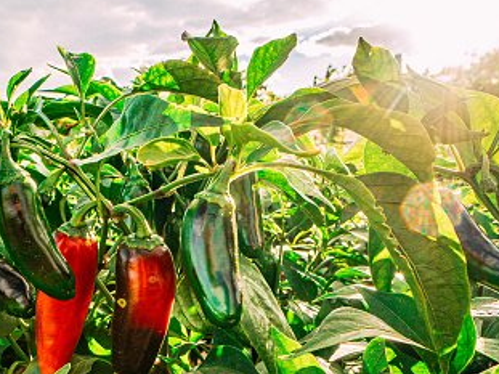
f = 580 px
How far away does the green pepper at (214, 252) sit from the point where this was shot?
Around 28.3 centimeters
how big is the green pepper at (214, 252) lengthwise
Around 7.8 centimeters
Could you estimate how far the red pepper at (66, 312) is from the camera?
Around 34.2 centimeters
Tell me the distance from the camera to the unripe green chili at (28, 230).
Around 29.2 centimeters
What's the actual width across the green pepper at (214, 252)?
Around 2.7 centimeters
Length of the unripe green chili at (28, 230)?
Around 8.6 centimeters
